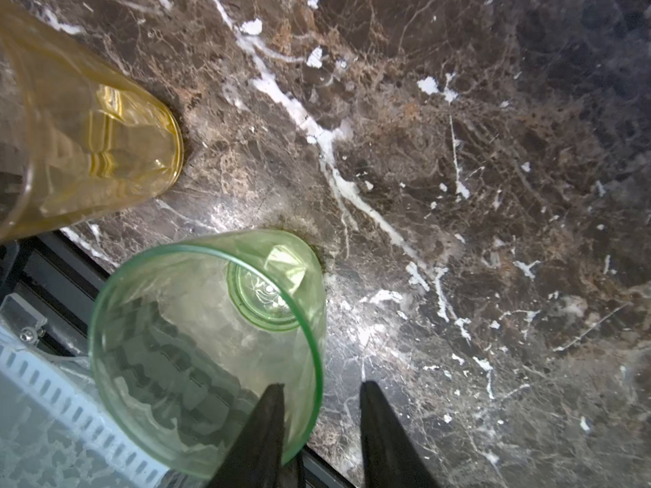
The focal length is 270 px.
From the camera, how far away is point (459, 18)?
0.459 ft

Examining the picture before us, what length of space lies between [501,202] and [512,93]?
53 mm

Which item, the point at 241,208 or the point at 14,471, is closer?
the point at 241,208

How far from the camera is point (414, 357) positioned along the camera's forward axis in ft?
0.59

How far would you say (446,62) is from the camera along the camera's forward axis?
0.14 m

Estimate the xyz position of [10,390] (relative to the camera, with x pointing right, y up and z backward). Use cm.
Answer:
(-26.0, -11.3, -22.4)

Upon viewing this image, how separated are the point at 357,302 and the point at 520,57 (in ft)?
0.50

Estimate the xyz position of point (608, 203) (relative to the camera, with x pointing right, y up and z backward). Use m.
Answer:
(0.153, 0.021, -0.149)

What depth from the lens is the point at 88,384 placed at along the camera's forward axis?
0.21 m

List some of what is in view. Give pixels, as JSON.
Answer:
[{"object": "green tumbler", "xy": [185, 338]}]

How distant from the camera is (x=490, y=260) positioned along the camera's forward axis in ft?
0.53

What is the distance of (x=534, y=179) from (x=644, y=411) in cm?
15.3

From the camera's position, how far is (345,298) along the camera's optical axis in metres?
0.18

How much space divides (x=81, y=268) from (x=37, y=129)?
148mm

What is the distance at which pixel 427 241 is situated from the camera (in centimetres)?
16.4

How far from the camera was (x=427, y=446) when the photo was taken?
0.19 metres

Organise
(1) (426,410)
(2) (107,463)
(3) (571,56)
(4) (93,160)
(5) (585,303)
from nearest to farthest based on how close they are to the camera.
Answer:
(4) (93,160)
(3) (571,56)
(5) (585,303)
(1) (426,410)
(2) (107,463)

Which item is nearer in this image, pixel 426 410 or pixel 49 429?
pixel 426 410
